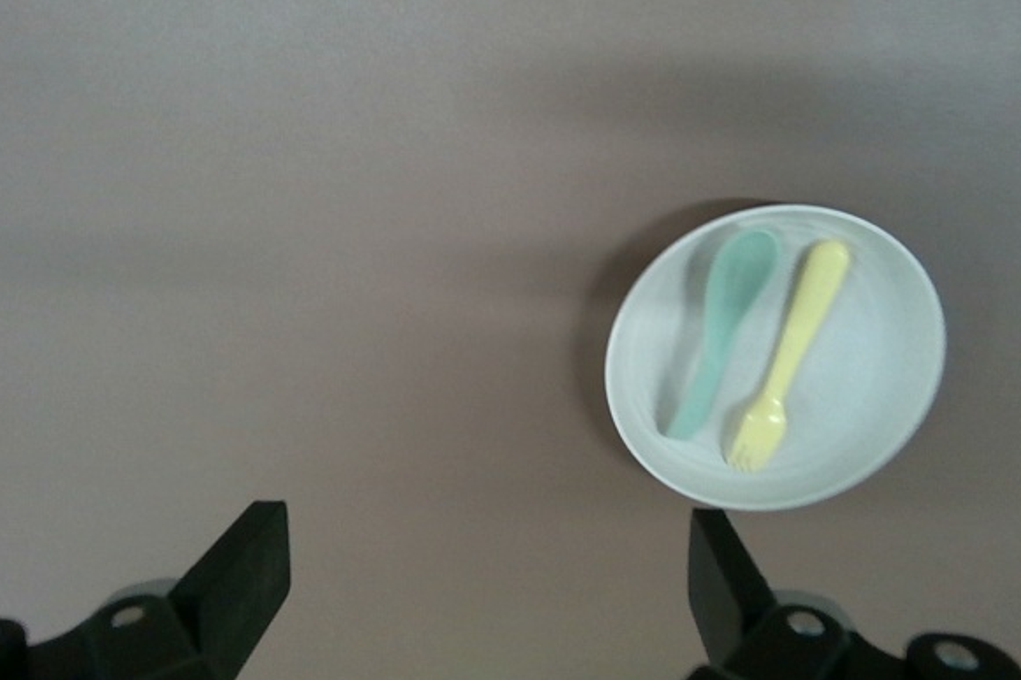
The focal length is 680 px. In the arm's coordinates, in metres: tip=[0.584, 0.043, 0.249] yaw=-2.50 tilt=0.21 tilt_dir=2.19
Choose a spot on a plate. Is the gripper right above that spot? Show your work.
Plate: pixel (879, 389)
Spot straight below the gripper: (516, 266)
Offset right in the image ≈ 0.228 m
Offset up in the image ≈ -0.086 m
Image right, in the arm's axes = (cos(yaw), sin(yaw)) = (cos(-2.50), sin(-2.50)) = (-0.801, -0.598)
Image up, in the arm's axes = (-sin(yaw), cos(yaw)) = (0.598, -0.801)
Move = offset right × image right + offset up × image up = 0.228 × (-0.801, -0.598) + (-0.086) × (0.598, -0.801) = (-0.234, -0.067) m
Goal = tip + move = (0.584, 0.043) + (-0.234, -0.067) = (0.350, -0.024) m
Length of the move = √((-0.234)² + (-0.067)²) = 0.243 m
Lined up (within 0.02 m)? 0.243 ≥ 0.02, so no
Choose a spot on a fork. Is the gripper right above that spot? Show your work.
Fork: pixel (789, 357)
Spot straight below the gripper: (516, 266)
Offset right in the image ≈ 0.168 m
Offset up in the image ≈ -0.061 m
Image right, in the arm's axes = (cos(yaw), sin(yaw)) = (cos(-2.50), sin(-2.50)) = (-0.801, -0.598)
Image up, in the arm's axes = (-sin(yaw), cos(yaw)) = (0.598, -0.801)
Move = offset right × image right + offset up × image up = 0.168 × (-0.801, -0.598) + (-0.061) × (0.598, -0.801) = (-0.171, -0.052) m
Goal = tip + move = (0.584, 0.043) + (-0.171, -0.052) = (0.413, -0.009) m
Length of the move = √((-0.171)² + (-0.052)²) = 0.179 m
Lined up (within 0.02 m)? 0.179 ≥ 0.02, so no
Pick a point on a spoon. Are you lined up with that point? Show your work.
Spoon: pixel (721, 331)
Spot straight below the gripper: (516, 266)
Offset right in the image ≈ 0.122 m
Offset up in the image ≈ -0.040 m
Image right, in the arm's axes = (cos(yaw), sin(yaw)) = (cos(-2.50), sin(-2.50)) = (-0.801, -0.598)
Image up, in the arm's axes = (-sin(yaw), cos(yaw)) = (0.598, -0.801)
Move = offset right × image right + offset up × image up = 0.122 × (-0.801, -0.598) + (-0.040) × (0.598, -0.801) = (-0.122, -0.041) m
Goal = tip + move = (0.584, 0.043) + (-0.122, -0.041) = (0.462, 0.002) m
Length of the move = √((-0.122)² + (-0.041)²) = 0.129 m
Lined up (within 0.02 m)? 0.129 ≥ 0.02, so no
